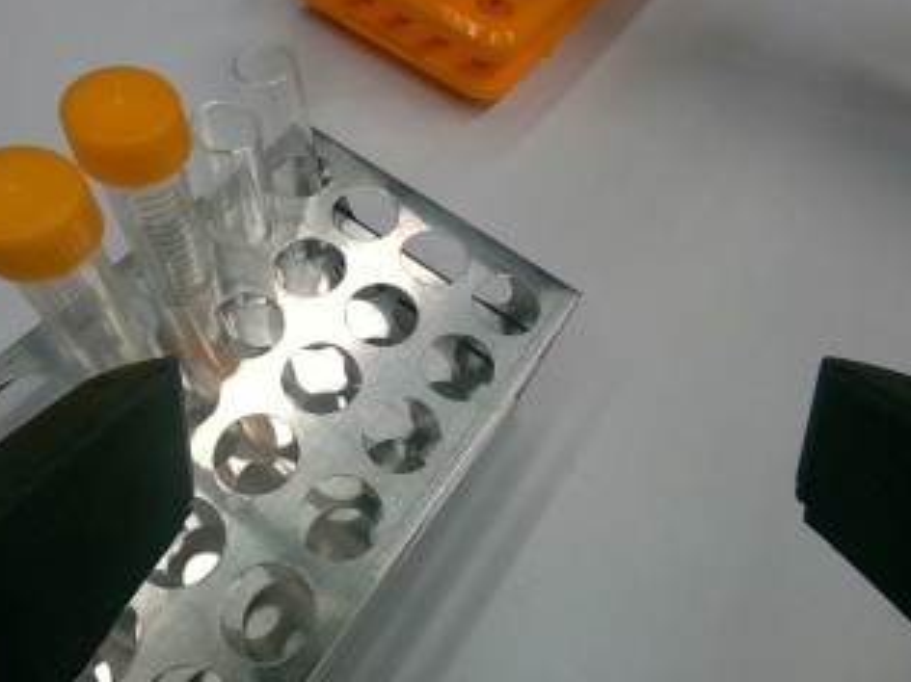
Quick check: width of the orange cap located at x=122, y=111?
20 millimeters
